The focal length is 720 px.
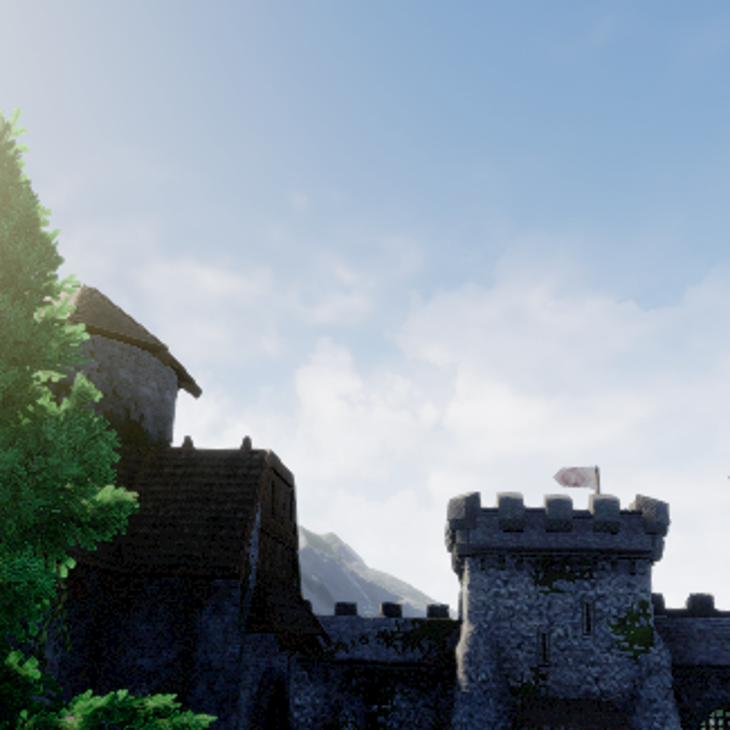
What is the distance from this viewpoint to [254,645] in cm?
1528

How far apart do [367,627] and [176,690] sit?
92.8 ft

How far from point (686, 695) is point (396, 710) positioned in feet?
53.5

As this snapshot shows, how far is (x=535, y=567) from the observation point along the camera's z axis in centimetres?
3835

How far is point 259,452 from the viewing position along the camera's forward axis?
17.2 m

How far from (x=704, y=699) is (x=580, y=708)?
837 cm

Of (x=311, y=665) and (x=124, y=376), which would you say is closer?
(x=124, y=376)

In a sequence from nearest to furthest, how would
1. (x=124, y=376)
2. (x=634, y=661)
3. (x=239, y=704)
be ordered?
(x=239, y=704) → (x=124, y=376) → (x=634, y=661)

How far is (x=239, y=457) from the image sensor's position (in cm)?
1712

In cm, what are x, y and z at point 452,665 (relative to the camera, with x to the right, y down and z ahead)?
(505, 1755, 3920)

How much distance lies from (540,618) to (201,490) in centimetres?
2724

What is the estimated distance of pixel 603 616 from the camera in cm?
3714

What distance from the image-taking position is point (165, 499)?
16.1 metres

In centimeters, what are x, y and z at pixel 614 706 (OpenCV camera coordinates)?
(1290, 1785, 3500)

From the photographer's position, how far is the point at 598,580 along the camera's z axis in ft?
124

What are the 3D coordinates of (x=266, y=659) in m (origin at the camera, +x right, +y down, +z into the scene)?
(-2.36, 7.14, 16.29)

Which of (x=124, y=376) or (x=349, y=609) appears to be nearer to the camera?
(x=124, y=376)

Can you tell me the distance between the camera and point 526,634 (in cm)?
3713

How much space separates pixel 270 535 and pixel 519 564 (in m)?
25.0

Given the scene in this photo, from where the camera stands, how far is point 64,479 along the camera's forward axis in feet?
20.5

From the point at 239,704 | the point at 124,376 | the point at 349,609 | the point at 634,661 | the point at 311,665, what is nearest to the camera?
the point at 239,704

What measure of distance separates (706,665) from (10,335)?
4242 cm

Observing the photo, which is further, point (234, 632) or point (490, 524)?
point (490, 524)
